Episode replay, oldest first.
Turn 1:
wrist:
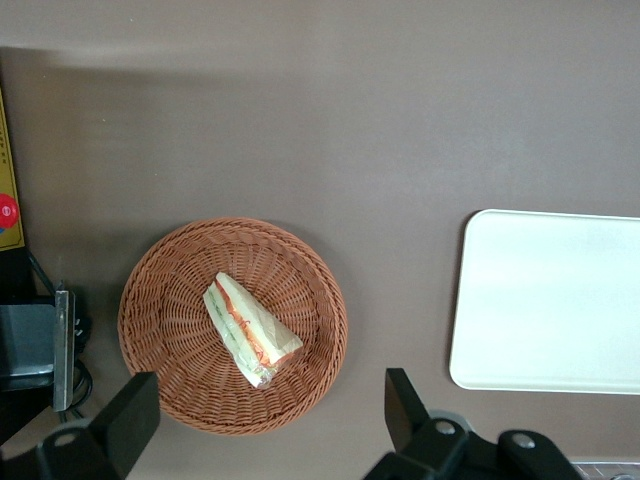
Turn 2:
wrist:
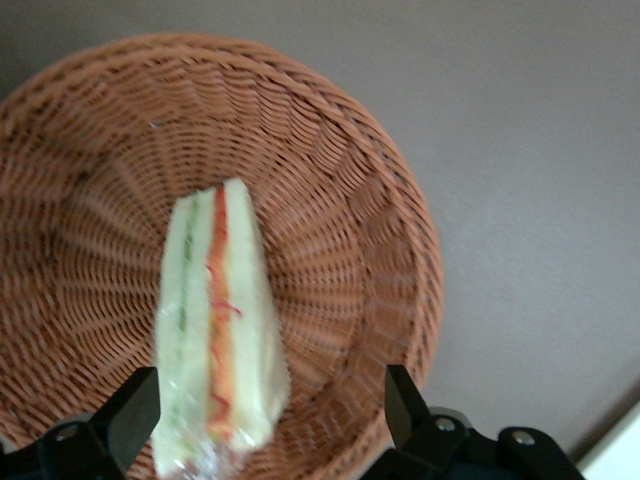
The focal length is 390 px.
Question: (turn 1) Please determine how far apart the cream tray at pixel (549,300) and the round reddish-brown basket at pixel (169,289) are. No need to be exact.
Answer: 541 millimetres

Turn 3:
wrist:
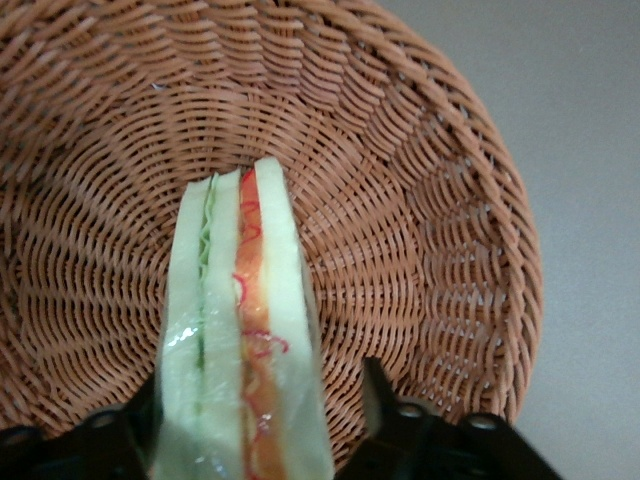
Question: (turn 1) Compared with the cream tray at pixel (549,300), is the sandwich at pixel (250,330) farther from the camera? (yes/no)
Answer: no

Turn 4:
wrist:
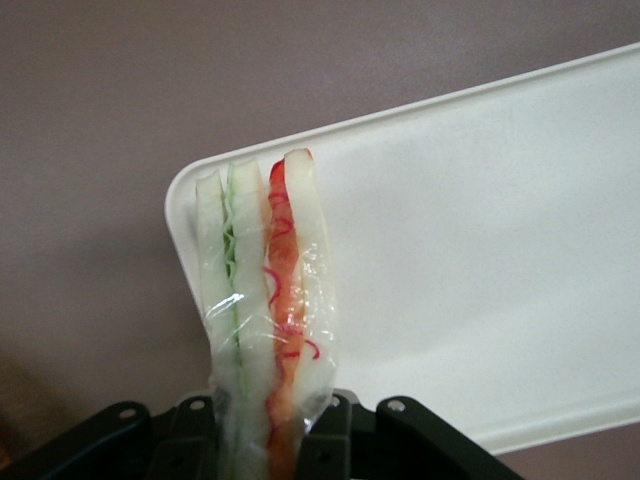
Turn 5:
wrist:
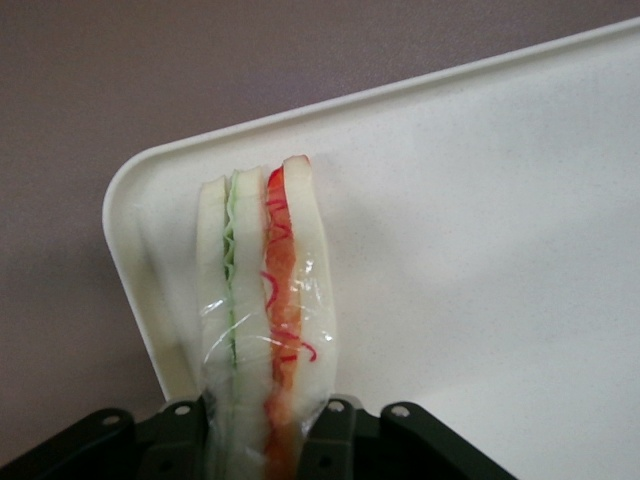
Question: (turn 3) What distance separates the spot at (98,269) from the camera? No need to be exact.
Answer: 199 millimetres

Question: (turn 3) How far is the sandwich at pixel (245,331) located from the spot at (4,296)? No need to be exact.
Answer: 157 millimetres

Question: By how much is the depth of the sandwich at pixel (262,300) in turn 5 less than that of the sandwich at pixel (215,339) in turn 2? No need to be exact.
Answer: 51 millimetres

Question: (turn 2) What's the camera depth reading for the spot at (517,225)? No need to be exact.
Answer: 274 millimetres

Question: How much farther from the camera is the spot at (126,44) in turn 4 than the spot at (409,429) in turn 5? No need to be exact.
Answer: 140 millimetres

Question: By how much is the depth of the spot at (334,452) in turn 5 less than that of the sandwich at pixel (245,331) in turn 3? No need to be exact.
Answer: 41 millimetres

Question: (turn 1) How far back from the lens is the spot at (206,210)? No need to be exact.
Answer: 525 millimetres

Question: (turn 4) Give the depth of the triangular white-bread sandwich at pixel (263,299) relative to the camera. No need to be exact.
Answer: 139 millimetres

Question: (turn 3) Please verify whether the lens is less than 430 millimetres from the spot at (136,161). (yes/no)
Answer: yes

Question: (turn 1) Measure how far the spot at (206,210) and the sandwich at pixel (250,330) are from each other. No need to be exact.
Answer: 180 millimetres

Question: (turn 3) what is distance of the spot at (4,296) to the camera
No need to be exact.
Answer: 200 millimetres

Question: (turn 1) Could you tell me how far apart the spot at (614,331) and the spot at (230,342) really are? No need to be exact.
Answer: 556 millimetres

